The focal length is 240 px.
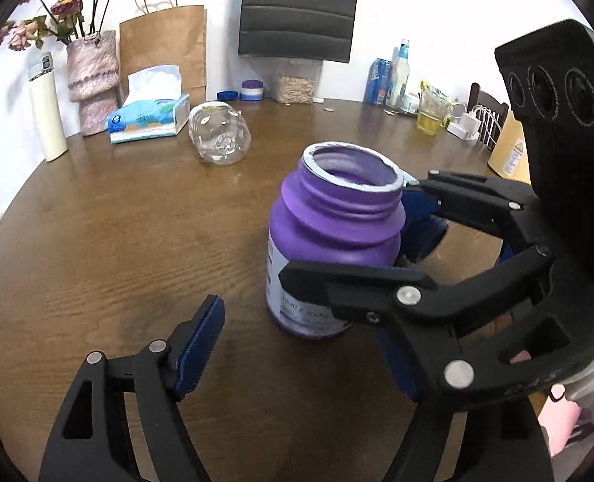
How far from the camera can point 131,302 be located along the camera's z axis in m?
0.135

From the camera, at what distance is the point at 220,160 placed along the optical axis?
259 millimetres

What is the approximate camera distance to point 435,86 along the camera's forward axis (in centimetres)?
67.6

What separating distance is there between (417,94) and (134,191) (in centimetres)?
89.9

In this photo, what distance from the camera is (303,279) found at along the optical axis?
8.9 centimetres

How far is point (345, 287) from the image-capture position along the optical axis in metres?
0.080

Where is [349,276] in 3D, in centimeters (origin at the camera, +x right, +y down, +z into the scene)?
(1.7, 1.2, 7.8)

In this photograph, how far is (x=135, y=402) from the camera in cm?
9.1

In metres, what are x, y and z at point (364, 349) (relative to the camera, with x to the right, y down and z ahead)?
(0.042, 0.068, 0.136)

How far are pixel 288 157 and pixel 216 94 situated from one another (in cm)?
39.7

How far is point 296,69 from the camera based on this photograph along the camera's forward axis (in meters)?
0.465

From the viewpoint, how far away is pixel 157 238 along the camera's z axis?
0.179 m

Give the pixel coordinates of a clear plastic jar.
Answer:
(219, 137)

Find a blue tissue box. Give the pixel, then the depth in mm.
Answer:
(147,117), 289 mm

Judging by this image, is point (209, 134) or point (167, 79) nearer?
point (209, 134)

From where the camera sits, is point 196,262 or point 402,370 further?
point 196,262

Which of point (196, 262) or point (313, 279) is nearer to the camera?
point (313, 279)

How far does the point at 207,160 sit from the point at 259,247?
0.475 ft

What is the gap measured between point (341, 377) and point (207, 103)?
32.7cm

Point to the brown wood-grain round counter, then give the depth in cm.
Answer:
[122,221], 18.7 cm
